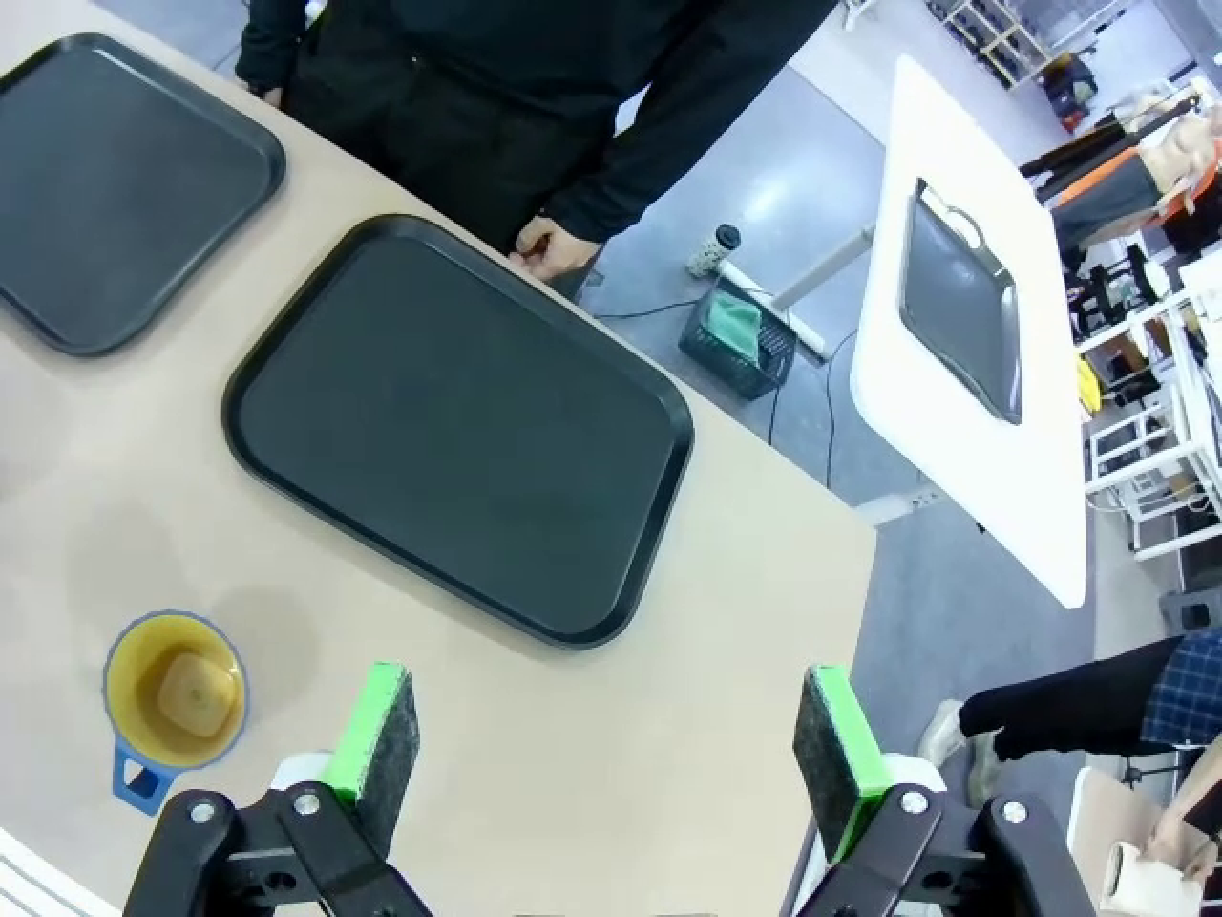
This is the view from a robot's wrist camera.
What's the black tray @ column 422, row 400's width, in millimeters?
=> 346 mm wide.
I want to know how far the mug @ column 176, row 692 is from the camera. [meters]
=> That's 0.353 m.
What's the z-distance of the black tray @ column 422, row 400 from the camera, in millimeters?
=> The black tray @ column 422, row 400 sits about 506 mm away.
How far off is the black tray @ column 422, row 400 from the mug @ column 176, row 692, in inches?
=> Straight line: 10.9 in.
